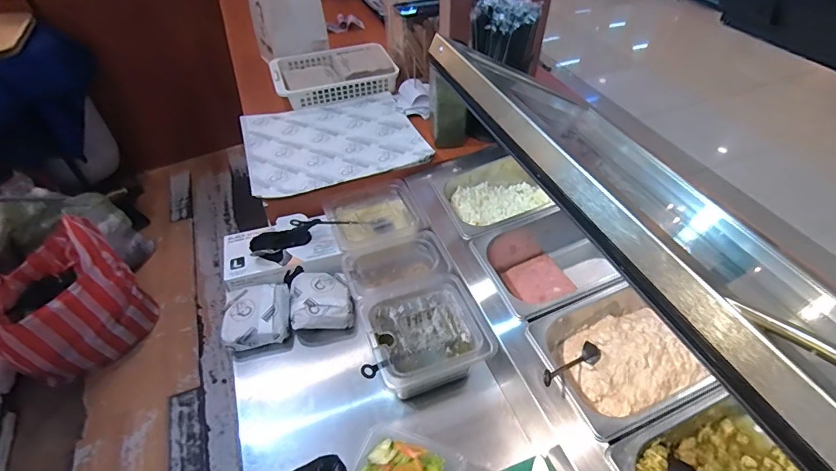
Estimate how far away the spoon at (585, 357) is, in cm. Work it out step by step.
Opposite edges: (544, 385), (598, 347)
True size across the line of sight ≈ 9.0 cm
Apparent size = √((598 − 544)² + (385 − 347)²) = 66 px
Focal length ≈ 420 px
Depth = focal length × true size / apparent size = 420 × 9.0 / 66 = 57.3 cm
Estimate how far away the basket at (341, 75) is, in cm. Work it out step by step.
Opposite edges: (274, 86), (396, 64)
True size across the line of sight ≈ 32.2 cm
Apparent size = √((396 − 274)² + (86 − 64)²) = 124 px
Depth = focal length × true size / apparent size = 420 × 32.2 / 124 = 109.1 cm
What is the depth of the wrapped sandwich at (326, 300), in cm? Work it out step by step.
Opposite edges: (290, 302), (353, 302)
True size across the line of sight ≈ 11.1 cm
Apparent size = 353 − 290 = 63 px
Depth = focal length × true size / apparent size = 420 × 11.1 / 63 = 74.0 cm
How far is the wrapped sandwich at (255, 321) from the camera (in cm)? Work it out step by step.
Opposite edges: (222, 317), (289, 317)
True size across the line of sight ≈ 11.5 cm
Apparent size = 289 − 222 = 67 px
Depth = focal length × true size / apparent size = 420 × 11.5 / 67 = 72.1 cm
